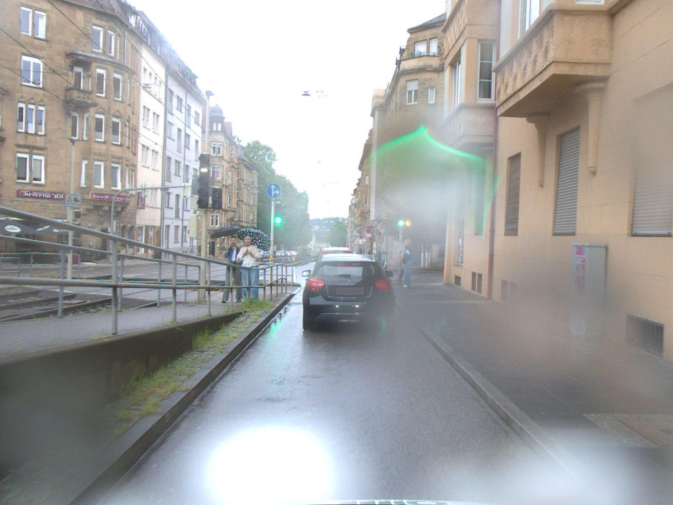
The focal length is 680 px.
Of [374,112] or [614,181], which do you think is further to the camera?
[374,112]

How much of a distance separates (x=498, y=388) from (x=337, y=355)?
3.24 metres

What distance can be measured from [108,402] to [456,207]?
2136 centimetres

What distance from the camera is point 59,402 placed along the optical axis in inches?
188

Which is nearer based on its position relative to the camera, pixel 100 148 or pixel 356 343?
pixel 356 343

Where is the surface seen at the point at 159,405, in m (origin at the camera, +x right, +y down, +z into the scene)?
(-1.57, 1.30, 6.11)

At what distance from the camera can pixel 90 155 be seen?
53036 mm

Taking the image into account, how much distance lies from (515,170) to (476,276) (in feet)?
17.4

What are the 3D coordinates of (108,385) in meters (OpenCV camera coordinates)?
(-1.94, 1.08, 5.86)

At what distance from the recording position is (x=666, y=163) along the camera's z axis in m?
9.28

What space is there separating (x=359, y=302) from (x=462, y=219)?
1449cm

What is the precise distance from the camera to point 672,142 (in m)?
9.15

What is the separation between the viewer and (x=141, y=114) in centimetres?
6249

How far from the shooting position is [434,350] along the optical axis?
34.2ft

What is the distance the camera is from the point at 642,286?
9771mm

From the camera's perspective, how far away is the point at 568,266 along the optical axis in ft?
42.3

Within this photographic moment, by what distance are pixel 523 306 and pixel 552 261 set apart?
239 centimetres

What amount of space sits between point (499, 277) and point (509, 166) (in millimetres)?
2930

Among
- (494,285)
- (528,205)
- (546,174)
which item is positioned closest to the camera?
(546,174)

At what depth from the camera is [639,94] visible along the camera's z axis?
10037 mm

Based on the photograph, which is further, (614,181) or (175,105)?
(175,105)

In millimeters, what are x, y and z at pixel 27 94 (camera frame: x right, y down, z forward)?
(-22393, -10935, 50001)

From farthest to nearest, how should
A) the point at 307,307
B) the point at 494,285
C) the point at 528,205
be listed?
the point at 494,285 → the point at 528,205 → the point at 307,307
